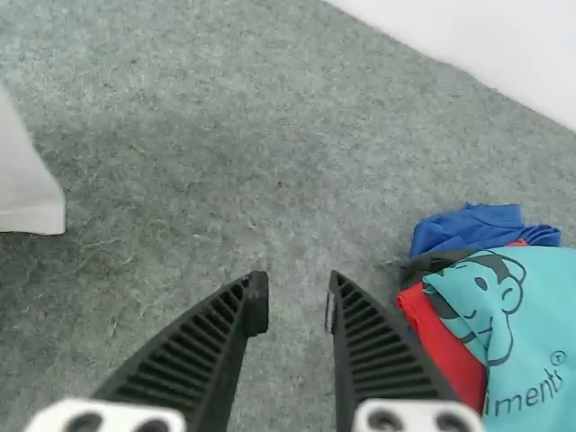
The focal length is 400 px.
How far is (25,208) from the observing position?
0.966ft

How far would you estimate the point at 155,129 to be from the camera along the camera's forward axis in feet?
1.16

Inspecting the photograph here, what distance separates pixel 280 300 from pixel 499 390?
164 mm

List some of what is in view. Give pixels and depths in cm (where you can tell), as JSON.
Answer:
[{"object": "red shirt", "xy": [441, 337], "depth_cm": 28.2}, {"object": "white shirt", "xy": [22, 184]}]

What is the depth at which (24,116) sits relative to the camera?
332 mm

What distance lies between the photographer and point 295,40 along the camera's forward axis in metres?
0.43

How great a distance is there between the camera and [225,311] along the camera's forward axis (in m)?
0.11

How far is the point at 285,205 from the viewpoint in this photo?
0.36 meters

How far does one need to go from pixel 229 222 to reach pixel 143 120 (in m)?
0.12

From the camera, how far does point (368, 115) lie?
1.359 ft

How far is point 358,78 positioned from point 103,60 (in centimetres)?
24.7

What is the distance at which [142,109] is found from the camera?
1.177 ft

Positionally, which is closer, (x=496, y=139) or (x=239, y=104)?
(x=239, y=104)

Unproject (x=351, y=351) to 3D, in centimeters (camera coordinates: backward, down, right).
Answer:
(-9.5, 3.2, 1.3)

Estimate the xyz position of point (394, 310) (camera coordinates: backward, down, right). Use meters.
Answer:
(-0.346, 0.080, 0.084)

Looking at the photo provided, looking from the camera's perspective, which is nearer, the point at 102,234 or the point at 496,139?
the point at 102,234

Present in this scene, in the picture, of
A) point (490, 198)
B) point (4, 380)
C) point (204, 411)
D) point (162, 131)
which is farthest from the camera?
point (490, 198)

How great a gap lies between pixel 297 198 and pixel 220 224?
72mm
